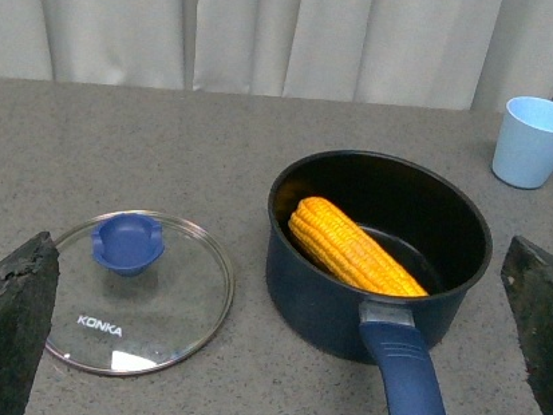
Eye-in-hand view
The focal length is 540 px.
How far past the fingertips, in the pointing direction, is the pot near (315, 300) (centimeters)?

Around 19.5 centimeters forward.

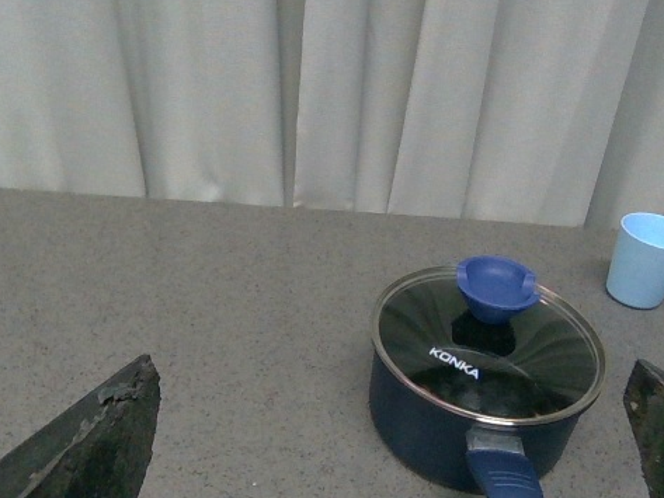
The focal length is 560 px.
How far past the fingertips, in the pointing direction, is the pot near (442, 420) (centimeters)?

Around 18.5 centimeters forward.

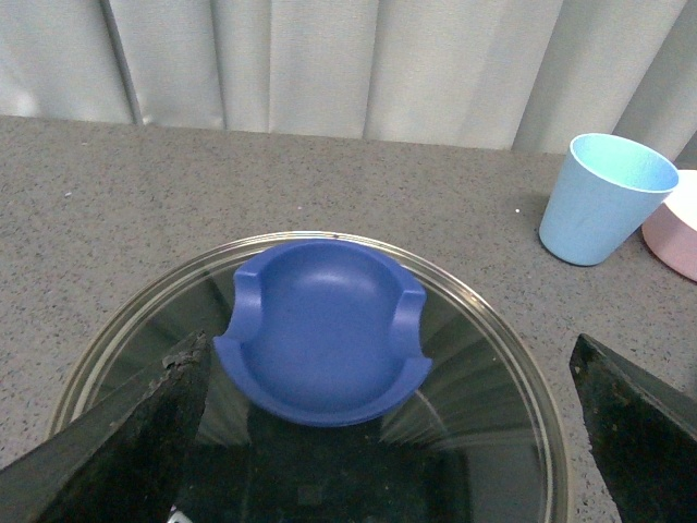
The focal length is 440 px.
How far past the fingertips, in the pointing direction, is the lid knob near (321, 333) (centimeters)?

Around 1.7 centimeters forward.

